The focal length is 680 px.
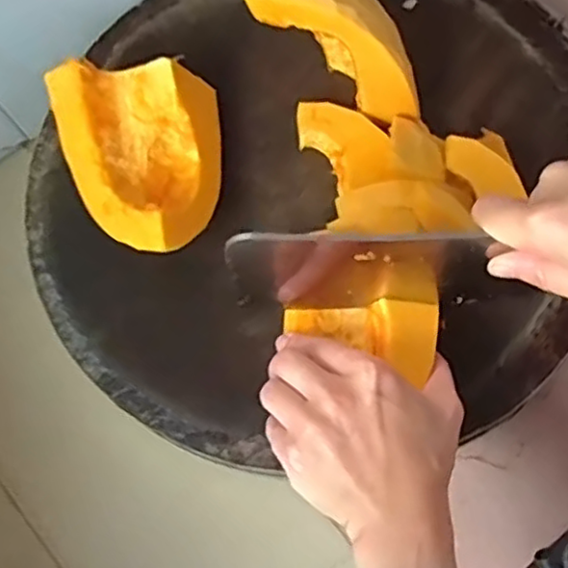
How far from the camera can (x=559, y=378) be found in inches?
17.50

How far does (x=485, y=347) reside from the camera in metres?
0.405

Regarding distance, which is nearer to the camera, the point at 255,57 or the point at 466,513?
the point at 466,513

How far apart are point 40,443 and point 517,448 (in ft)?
1.112

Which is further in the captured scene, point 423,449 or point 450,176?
point 450,176

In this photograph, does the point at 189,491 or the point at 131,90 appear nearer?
the point at 131,90

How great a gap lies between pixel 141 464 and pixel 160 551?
0.071m

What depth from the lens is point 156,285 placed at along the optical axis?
45.0 cm

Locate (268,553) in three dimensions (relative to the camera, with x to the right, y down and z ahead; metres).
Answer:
(-0.013, 0.213, 0.527)

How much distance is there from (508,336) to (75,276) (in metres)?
0.271

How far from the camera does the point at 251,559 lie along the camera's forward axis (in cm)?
52.0

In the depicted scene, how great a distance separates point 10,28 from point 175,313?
0.681ft

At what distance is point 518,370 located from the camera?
1.302 ft

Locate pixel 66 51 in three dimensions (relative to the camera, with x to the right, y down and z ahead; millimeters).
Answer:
(-143, -154, 513)

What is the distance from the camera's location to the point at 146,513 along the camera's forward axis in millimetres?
518

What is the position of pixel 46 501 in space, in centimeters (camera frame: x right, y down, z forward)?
(-16.2, 15.2, 48.6)

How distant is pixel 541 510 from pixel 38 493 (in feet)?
1.126

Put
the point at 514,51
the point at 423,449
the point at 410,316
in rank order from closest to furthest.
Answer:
the point at 423,449, the point at 410,316, the point at 514,51

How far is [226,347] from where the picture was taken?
1.410 ft

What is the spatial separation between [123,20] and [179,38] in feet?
0.132

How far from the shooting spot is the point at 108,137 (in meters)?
0.442

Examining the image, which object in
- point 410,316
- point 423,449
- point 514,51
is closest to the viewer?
point 423,449

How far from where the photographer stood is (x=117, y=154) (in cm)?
44.2
